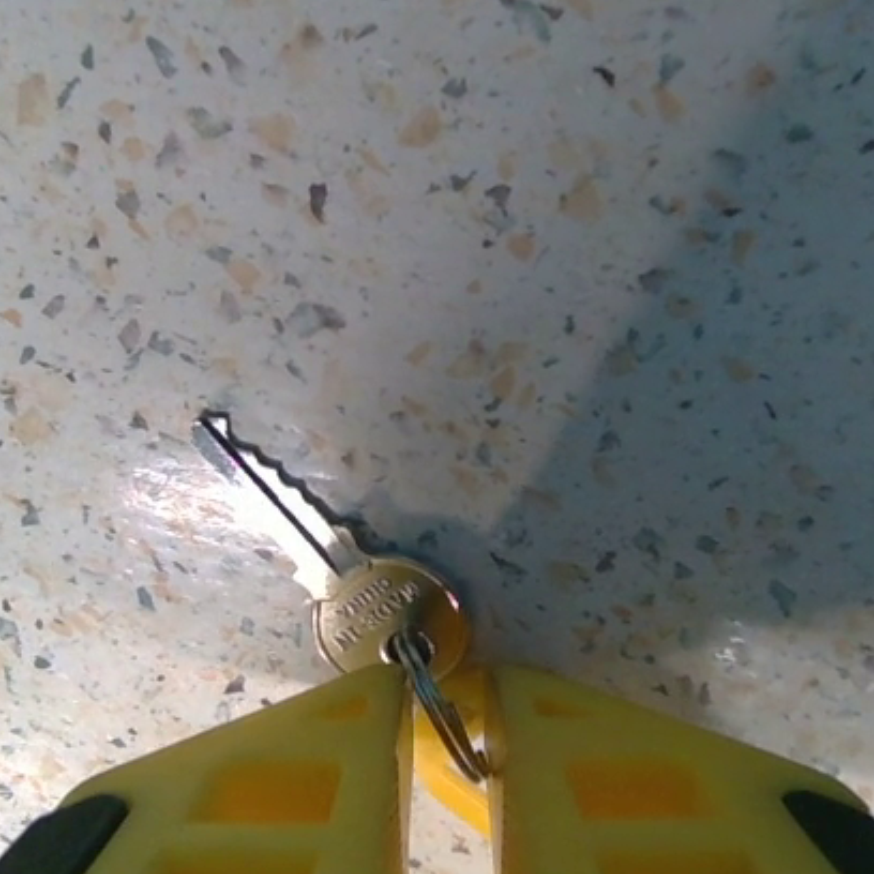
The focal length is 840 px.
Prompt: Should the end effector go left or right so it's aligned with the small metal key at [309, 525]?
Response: Easy: left.

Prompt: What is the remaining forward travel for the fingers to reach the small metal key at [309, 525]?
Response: Roughly 1.0 centimeters ahead of the tips.

